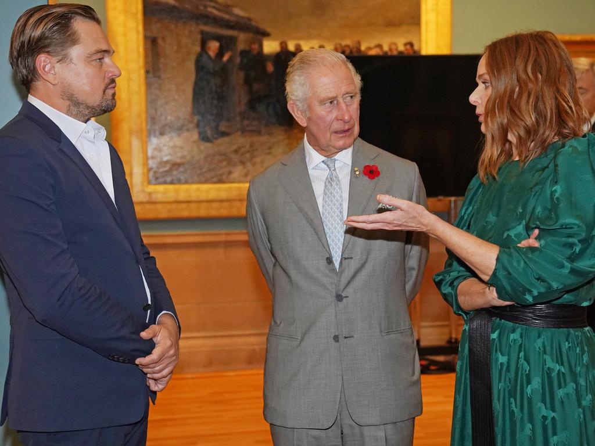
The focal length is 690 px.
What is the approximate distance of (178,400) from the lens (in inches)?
214

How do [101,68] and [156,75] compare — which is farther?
[156,75]

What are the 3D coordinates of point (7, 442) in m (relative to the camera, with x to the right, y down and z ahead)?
(-1.12, 0.85, 2.65)

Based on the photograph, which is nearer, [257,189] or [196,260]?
[257,189]

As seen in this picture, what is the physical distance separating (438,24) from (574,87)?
4303 millimetres

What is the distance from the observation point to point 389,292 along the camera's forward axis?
2.58 m

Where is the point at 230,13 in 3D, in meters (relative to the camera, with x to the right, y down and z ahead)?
(-0.58, -1.84, 6.02)

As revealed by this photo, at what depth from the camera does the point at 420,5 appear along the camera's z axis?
20.3 ft

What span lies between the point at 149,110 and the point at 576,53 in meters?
3.94

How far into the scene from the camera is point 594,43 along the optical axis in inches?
249

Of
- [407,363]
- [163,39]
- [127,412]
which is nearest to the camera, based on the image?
[127,412]

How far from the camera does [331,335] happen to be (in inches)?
99.5

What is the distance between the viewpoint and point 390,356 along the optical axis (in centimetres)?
255

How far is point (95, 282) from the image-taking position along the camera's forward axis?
6.86ft

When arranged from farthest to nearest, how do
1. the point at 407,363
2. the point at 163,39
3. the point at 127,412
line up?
the point at 163,39
the point at 407,363
the point at 127,412

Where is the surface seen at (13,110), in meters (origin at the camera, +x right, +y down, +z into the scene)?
(-1.10, -0.44, 2.66)

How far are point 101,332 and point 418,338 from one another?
4.48 meters

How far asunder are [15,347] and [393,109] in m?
3.70

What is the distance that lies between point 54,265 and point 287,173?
107cm

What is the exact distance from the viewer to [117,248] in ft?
6.96

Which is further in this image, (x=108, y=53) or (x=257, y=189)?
(x=257, y=189)

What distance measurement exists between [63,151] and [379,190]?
1.16 m

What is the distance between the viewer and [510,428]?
2.14 metres
